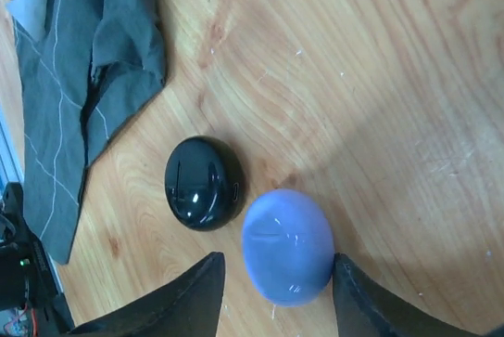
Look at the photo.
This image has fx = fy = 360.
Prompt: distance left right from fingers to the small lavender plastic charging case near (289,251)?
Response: 5 mm to the right

